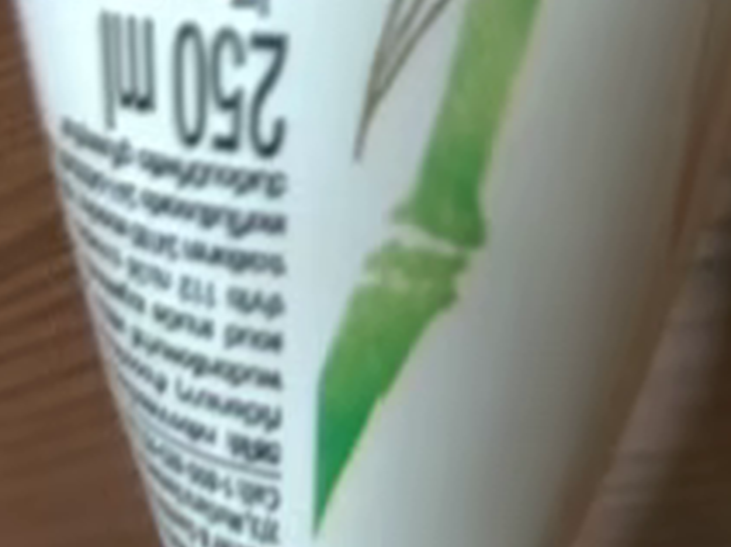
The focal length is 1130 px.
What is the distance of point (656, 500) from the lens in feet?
0.813

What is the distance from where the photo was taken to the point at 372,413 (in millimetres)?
57

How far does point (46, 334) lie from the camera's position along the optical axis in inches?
12.95

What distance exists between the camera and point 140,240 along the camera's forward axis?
5.7 cm

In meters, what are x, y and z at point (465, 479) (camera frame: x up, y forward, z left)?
(-0.011, 0.059, -0.005)

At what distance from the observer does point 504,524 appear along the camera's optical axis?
0.200ft

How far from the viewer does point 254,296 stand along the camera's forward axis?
2.18 inches

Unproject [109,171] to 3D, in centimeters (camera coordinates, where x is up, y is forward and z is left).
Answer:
(0.5, 5.7, 1.3)

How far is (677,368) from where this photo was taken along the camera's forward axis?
244mm

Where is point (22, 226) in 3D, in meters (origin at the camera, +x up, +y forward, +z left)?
(0.014, 0.330, 0.100)

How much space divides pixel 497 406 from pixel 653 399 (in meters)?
0.198

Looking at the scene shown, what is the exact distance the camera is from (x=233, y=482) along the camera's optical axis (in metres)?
0.059

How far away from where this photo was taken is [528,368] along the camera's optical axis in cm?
5.8
